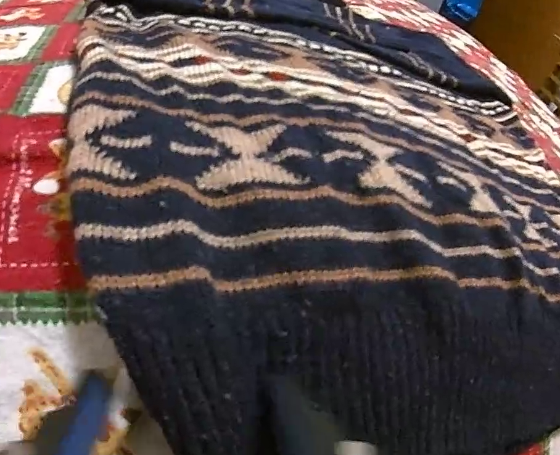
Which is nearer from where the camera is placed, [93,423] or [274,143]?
[93,423]

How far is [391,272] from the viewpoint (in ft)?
0.48

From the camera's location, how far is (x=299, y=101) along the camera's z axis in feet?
0.67

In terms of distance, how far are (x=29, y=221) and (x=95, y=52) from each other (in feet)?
0.35

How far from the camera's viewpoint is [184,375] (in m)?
0.09

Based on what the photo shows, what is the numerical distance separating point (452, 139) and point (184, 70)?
0.641ft

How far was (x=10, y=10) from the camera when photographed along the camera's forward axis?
0.27m

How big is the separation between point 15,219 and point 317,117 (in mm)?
152

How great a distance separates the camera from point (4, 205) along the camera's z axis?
0.12 metres

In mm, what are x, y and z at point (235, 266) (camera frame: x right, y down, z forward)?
(-14, 12, 121)

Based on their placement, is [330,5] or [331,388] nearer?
[331,388]

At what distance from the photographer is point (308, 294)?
12.5cm

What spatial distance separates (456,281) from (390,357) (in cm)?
5.6

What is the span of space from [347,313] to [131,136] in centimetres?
10.4

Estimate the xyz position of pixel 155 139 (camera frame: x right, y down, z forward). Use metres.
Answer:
(-0.047, -0.036, 0.140)

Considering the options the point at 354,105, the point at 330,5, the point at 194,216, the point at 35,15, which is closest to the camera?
the point at 194,216

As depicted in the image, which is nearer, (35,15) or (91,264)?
(91,264)

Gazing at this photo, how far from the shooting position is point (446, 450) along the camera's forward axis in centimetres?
11.8

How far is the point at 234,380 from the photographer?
0.10 m

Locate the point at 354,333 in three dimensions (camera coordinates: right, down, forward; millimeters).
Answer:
(27, 35, 124)

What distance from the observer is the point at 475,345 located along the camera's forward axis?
0.14 metres

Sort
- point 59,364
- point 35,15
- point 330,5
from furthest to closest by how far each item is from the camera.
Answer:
point 330,5 → point 35,15 → point 59,364

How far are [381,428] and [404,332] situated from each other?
0.04m
